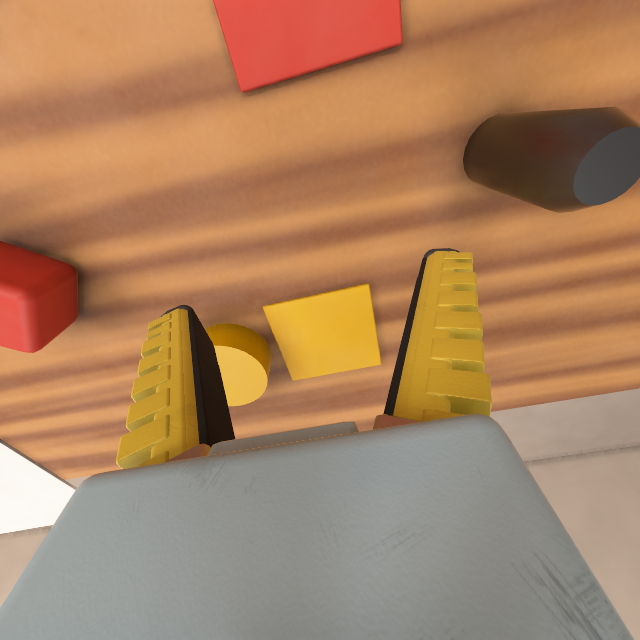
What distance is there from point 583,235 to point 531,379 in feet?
0.556

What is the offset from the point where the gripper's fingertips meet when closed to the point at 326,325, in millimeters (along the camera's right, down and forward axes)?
(12, 13, 138)

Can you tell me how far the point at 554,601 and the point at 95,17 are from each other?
0.280 m

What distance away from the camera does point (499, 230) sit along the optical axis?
23.3 cm

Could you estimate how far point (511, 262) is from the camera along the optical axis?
0.249m

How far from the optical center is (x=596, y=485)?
176.5 cm

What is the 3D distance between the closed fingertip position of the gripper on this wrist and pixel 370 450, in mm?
99

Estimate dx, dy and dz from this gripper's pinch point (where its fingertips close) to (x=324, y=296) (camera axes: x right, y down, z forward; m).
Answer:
(0.009, -0.013, 0.120)

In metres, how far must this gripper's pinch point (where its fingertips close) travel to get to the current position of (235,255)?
0.128

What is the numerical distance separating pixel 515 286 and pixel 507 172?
0.454 feet

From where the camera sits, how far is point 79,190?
210mm

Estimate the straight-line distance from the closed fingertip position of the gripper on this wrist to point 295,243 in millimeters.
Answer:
111

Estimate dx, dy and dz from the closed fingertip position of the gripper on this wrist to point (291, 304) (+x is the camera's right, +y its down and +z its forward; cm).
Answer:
(-2.1, -0.6, 12.4)

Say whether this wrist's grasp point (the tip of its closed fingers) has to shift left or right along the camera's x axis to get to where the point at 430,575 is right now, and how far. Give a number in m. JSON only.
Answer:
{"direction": "right", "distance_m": 0.018}

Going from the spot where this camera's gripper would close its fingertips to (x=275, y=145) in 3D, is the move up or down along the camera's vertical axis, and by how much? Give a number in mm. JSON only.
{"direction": "up", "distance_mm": 111}

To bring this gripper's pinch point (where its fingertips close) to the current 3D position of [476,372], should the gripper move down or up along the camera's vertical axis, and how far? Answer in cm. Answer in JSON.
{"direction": "down", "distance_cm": 2.0}

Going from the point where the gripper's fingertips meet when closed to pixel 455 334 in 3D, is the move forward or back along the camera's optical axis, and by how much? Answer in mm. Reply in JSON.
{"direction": "back", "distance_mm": 59}

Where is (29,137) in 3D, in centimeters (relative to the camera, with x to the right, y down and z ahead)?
(-19.3, -12.1, 19.1)

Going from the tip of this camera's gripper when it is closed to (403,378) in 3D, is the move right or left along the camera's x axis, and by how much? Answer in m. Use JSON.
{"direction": "right", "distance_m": 0.027}

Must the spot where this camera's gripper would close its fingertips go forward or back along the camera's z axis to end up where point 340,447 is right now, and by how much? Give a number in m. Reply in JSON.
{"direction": "back", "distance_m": 0.092}
